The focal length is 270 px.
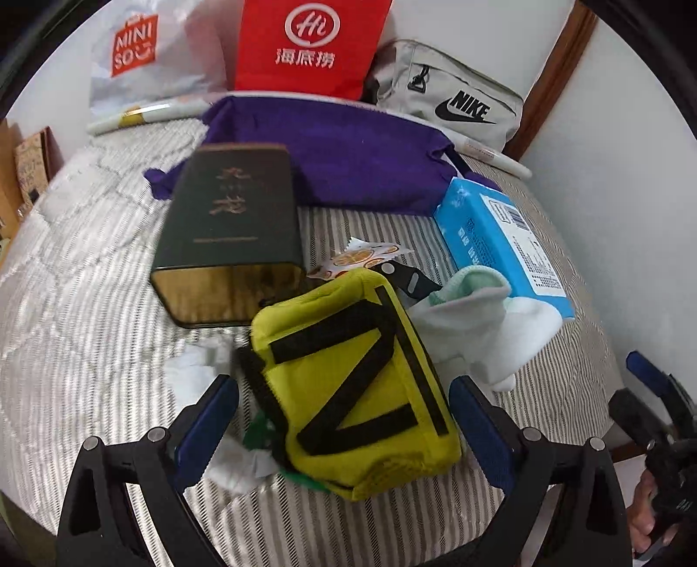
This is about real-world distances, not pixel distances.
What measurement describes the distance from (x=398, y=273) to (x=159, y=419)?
0.651ft

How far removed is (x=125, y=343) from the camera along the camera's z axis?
0.431 feet

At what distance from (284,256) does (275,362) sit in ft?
0.163

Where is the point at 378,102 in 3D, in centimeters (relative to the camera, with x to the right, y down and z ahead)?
(6.6, -38.6, 40.7)

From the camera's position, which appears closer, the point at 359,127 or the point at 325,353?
the point at 325,353

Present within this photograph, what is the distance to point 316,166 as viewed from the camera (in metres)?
0.203

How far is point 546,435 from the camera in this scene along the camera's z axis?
17.5 centimetres

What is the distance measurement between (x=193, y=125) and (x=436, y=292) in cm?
38.7

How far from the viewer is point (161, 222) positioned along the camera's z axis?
0.607 feet

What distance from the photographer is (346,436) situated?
0.101 metres

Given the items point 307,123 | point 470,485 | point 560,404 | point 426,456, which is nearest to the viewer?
point 426,456

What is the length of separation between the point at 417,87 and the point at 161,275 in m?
0.490

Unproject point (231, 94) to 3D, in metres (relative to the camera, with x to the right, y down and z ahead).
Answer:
(-0.162, -0.301, 0.274)

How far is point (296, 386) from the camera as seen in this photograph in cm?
11.4

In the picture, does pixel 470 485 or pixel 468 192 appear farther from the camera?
pixel 468 192

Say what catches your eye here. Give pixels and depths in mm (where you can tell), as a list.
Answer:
- dark green tin box (231, 227): 119 mm
- striped mattress (87, 332)

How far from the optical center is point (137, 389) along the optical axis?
0.121 m

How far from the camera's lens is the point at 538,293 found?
0.165 metres
